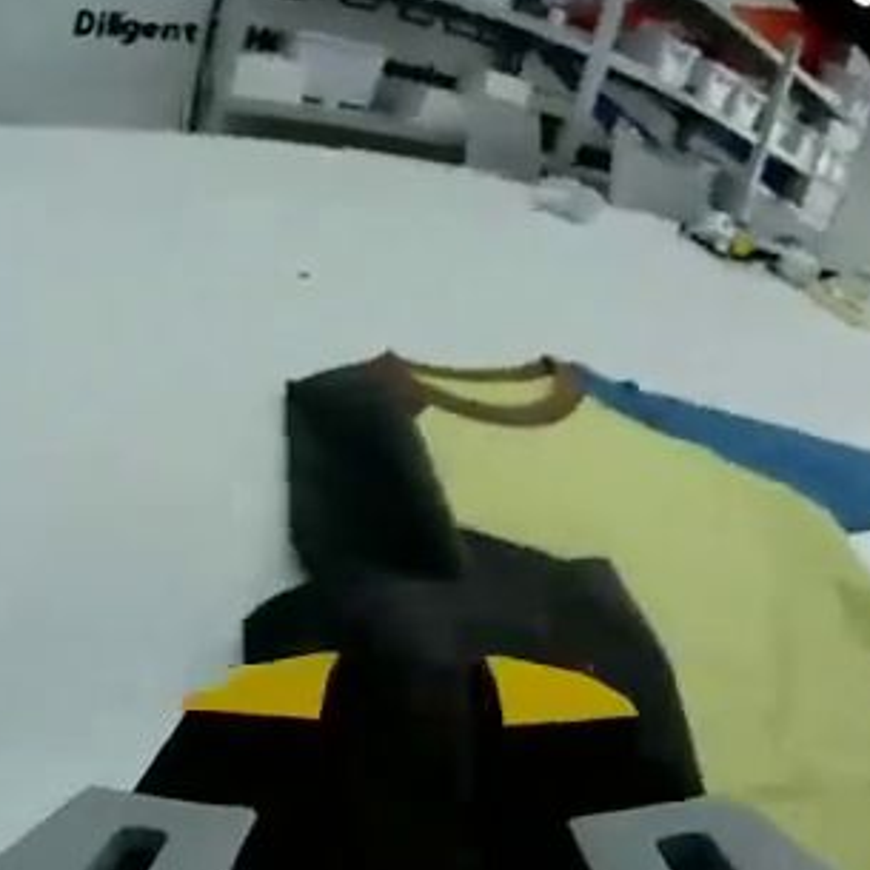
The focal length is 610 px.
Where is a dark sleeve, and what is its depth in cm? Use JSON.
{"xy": [369, 512], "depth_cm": 21.7}
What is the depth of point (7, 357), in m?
0.263
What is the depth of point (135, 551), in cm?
19.4
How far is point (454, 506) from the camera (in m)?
0.261
